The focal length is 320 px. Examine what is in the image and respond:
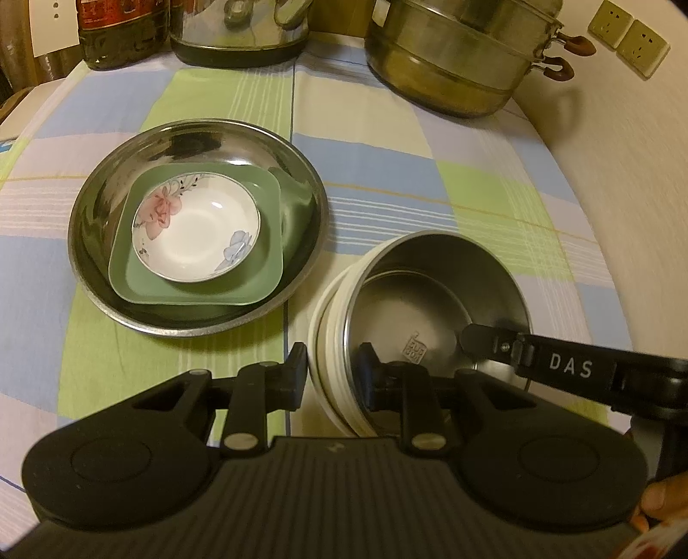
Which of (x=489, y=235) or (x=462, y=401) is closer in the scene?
(x=462, y=401)

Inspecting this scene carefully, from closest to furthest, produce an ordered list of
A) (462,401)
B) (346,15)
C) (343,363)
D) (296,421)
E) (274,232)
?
(462,401), (343,363), (296,421), (274,232), (346,15)

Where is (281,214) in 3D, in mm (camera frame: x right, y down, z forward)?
(-45, -48, 259)

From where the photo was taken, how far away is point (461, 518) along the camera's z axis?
0.038 m

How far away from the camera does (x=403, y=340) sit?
18.2 cm

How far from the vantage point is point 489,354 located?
6.01 inches

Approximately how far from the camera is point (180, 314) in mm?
198

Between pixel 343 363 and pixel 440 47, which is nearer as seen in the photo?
pixel 343 363

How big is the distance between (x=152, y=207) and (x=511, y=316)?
0.271 meters

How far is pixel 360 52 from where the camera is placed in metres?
0.467

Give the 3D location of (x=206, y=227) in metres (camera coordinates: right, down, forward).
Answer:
(-0.105, -0.037, 0.245)

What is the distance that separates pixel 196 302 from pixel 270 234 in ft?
0.266

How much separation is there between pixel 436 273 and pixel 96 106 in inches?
17.43

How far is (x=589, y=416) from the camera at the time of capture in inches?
9.40

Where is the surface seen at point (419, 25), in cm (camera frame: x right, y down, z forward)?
(10.7, -31.6, 31.0)

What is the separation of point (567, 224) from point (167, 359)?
503mm

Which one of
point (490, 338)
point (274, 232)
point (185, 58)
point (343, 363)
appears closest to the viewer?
point (343, 363)

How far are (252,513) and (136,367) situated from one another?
194 millimetres

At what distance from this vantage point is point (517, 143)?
17.32 inches

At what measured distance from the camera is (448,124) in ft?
1.337

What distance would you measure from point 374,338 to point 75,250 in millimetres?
220

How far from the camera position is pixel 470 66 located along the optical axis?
1.083 feet

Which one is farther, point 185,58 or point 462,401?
point 185,58
